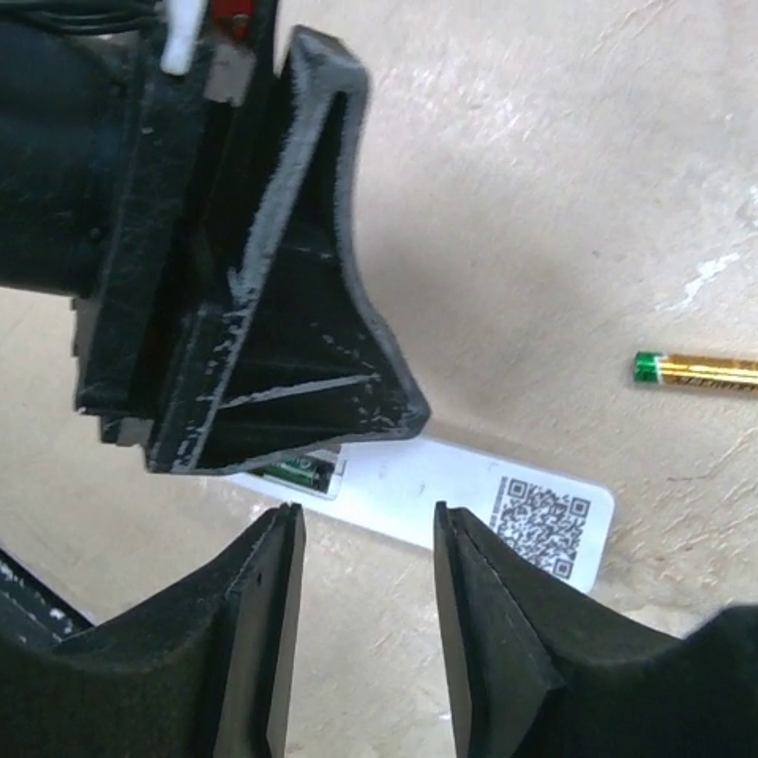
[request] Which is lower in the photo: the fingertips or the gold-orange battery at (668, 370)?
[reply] The fingertips are lower in the photo.
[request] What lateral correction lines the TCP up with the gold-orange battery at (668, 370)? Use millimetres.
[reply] Something like 94 millimetres right.
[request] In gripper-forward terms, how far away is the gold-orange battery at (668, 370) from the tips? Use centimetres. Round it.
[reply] Something like 7 centimetres.
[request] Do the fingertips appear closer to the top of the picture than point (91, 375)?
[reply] No.
